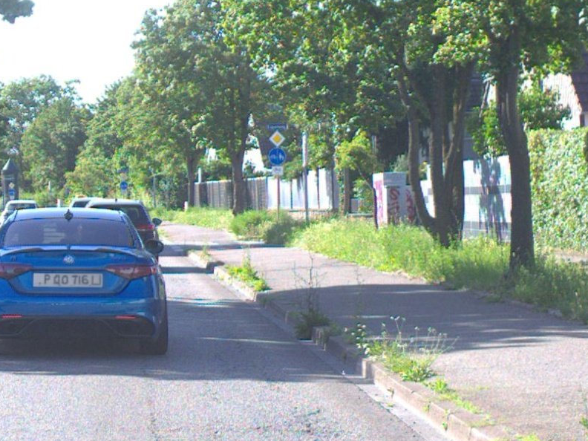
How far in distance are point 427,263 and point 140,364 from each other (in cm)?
1680

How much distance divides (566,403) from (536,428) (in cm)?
156

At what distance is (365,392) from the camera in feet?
68.3

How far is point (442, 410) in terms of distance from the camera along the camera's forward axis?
17793 millimetres

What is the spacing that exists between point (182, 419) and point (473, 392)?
2192mm

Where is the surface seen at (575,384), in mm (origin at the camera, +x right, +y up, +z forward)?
(2083, -1205, 19033)

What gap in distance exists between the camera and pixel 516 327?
26.8 m

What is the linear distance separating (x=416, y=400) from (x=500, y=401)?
55.9 inches

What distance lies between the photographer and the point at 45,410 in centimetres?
1881

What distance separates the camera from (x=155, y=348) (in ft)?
75.1

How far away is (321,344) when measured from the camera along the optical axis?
89.7 feet

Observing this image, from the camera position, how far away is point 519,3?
30817 millimetres

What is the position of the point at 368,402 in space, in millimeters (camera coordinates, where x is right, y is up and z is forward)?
(582, -1415, 19972)

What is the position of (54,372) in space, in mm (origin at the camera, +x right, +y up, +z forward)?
(-2172, -1368, 23023)

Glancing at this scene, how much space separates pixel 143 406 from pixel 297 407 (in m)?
1.18

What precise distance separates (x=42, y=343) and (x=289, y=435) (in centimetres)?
615

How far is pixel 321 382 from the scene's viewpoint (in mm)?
22043

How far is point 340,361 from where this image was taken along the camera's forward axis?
82.4 feet
